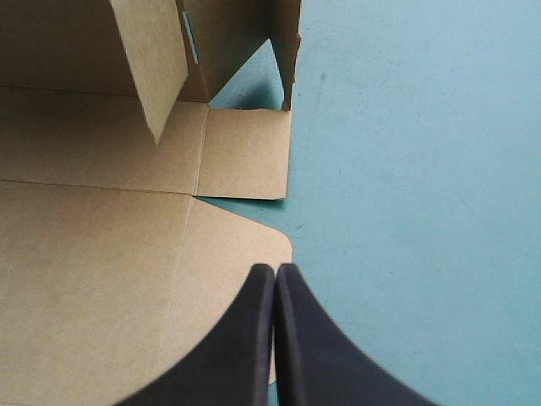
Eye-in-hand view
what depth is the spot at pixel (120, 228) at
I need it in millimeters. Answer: I'd say 373 mm.
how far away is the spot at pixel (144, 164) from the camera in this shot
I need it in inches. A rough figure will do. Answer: It's about 16 in away.
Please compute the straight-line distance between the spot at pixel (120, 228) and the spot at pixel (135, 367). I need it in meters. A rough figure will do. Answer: Around 0.12 m, point to point.
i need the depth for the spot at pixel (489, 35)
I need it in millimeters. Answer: The spot at pixel (489, 35) sits about 508 mm away.
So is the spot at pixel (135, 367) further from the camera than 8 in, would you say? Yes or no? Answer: yes
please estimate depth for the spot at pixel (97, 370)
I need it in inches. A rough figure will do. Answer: I'd say 13 in.
